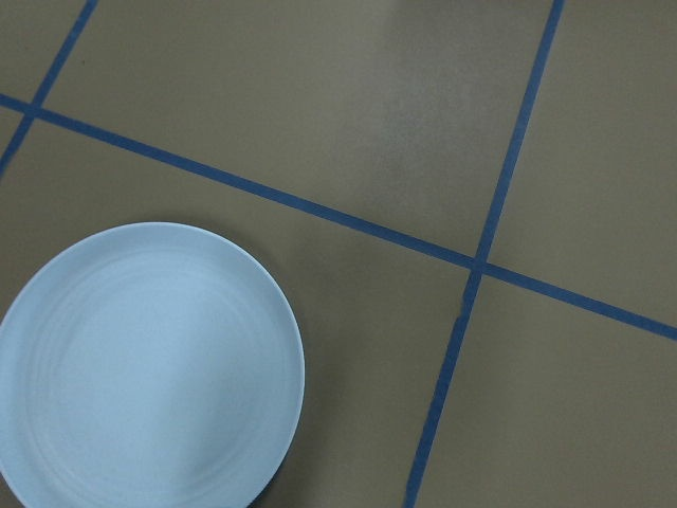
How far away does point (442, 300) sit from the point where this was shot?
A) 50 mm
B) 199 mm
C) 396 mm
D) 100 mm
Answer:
C)
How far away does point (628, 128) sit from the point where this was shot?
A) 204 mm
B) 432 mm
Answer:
B)
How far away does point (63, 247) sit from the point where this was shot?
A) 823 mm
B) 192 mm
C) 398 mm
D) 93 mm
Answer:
C)
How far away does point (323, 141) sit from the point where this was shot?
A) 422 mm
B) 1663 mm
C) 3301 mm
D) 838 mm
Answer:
A)
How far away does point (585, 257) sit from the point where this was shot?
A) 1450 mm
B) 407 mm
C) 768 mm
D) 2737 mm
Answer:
B)
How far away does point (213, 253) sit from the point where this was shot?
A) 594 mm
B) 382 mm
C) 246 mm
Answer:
B)
